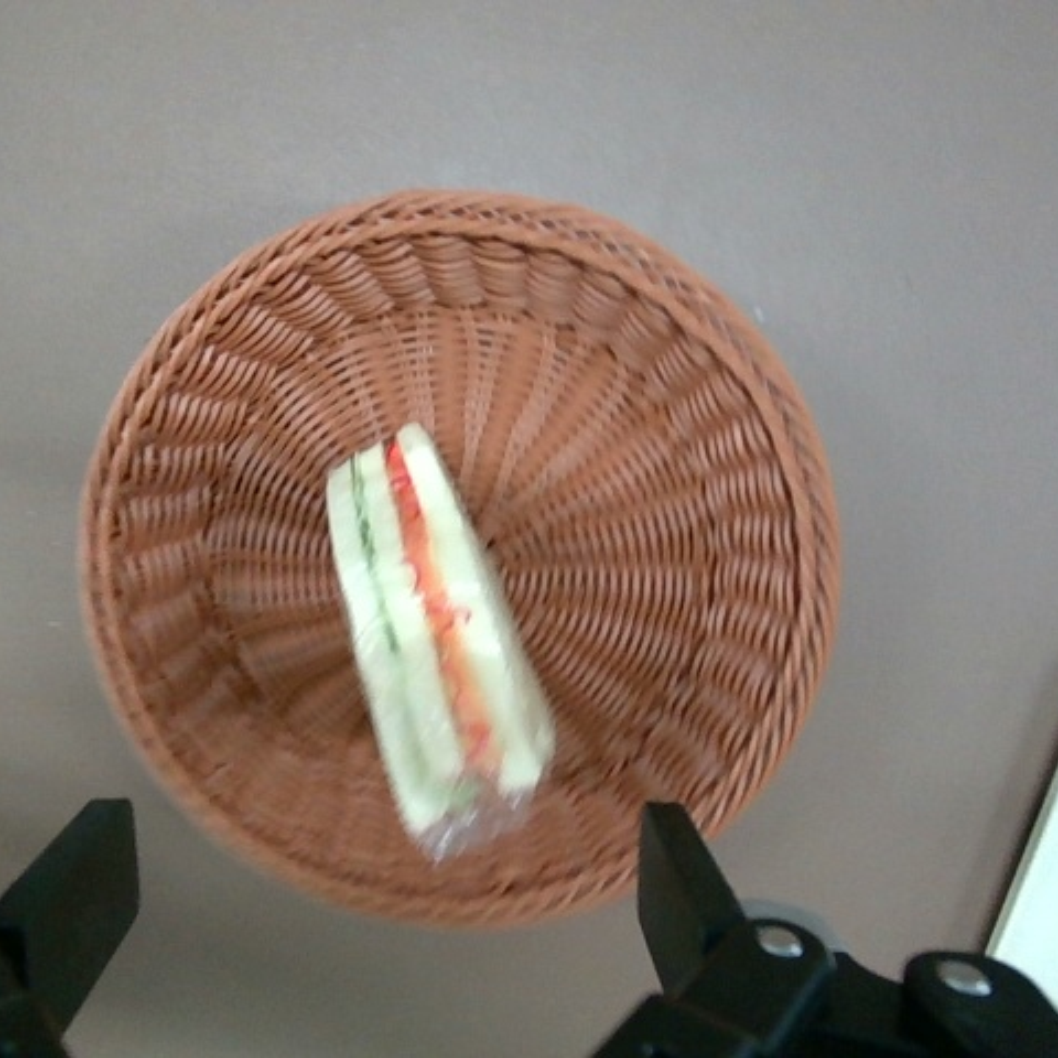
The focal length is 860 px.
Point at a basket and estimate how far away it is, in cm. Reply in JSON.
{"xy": [624, 439], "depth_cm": 36.1}
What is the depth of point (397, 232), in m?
0.310
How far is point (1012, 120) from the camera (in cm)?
33.9
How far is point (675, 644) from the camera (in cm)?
37.8
